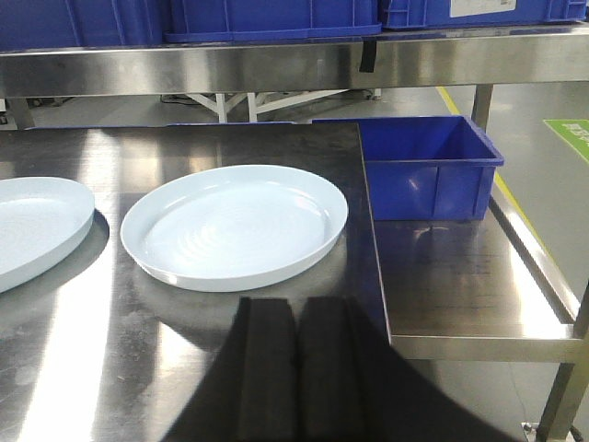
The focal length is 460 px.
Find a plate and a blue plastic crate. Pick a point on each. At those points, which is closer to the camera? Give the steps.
Plate: pixel (234, 227), depth: about 39.0 cm
Blue plastic crate: pixel (199, 20), depth: about 73.5 cm
Depths: 39.0 < 73.5
Closer to the camera: plate
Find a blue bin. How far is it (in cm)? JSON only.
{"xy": [438, 152], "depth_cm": 133.0}
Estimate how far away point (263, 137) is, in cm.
58.0
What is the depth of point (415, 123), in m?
1.29
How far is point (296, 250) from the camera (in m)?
0.35
